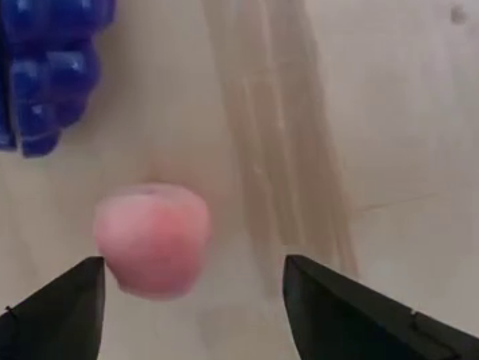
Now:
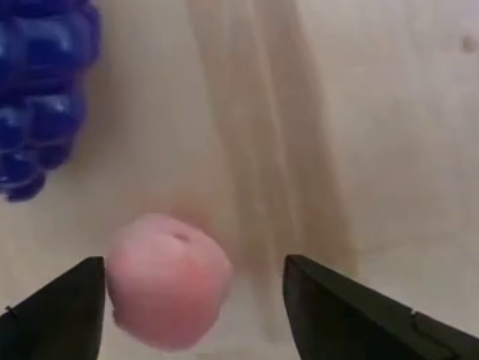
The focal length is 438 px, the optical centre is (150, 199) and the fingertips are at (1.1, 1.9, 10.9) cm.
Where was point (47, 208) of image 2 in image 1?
[59, 166]
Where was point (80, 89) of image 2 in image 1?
[94, 49]
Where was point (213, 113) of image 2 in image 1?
[217, 78]
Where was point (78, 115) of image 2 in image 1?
[92, 74]
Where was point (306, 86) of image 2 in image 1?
[305, 55]
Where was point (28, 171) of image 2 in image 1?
[45, 127]
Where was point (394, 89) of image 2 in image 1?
[388, 58]
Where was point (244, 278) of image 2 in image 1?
[242, 237]
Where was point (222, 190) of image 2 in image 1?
[224, 152]
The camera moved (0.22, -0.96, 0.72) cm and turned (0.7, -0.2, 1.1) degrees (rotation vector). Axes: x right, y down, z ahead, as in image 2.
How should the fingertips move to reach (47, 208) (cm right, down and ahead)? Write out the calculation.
In image 1: (59, 166)
Lens distortion: small
Corrected for the turn = (59, 166) rotated by (-0.7, 0.2, -1.1) degrees = (60, 173)
Parallax in y = 173 - 208 = -35 px
Pixels from centre = 173 - 199 = -26 px
Depth = (focal length * move down - pixels from centre * move ahead) / parallax = (438 * (-0.96) - (-26) * 0.72) / (-35) = (-420.48 - (-18.72)) / (-35) = -401.76 / (-35) = 11.5 cm
Right of the camera = (x - centre x) * depth / focal length = (47 - 150) * 11.5 / 438 = -2.7 cm
Down from the camera = (y - centre y) * depth / focal length = (208 - 199) * 11.5 / 438 = 0.2 cm
Offset = (right, down, depth) - fingertips = (-2.7, 0.2, 11.5) - (1.1, 1.9, 10.9) = (-3.8, -1.7, 0.6) cm
Would the fingertips close on that exact spot? maybe
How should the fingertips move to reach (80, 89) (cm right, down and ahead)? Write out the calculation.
In image 1: (94, 49)
Lens distortion: small
Corrected for the turn = (94, 49) rotated by (-0.7, 0.2, -1.1) degrees = (93, 56)
Parallax in y = 56 - 89 = -33 px
Pixels from centre = 56 - 199 = -143 px
Depth = (focal length * move down - pixels from centre * move ahead) / parallax = (438 * (-0.96) - (-143) * 0.72) / (-33) = (-420.48 - (-102.96)) / (-33) = -317.52 / (-33) = 9.6 cm
Right of the camera = (x - centre x) * depth / focal length = (80 - 150) * 9.6 / 438 = -1.5 cm
Down from the camera = (y - centre y) * depth / focal length = (89 - 199) * 9.6 / 438 = -2.4 cm
Offset = (right, down, depth) - fingertips = (-1.5, -2.4, 9.6) - (1.1, 1.9, 10.9) = (-2.6, -4.3, -1.3) cm
Would the fingertips close on that exact spot? no
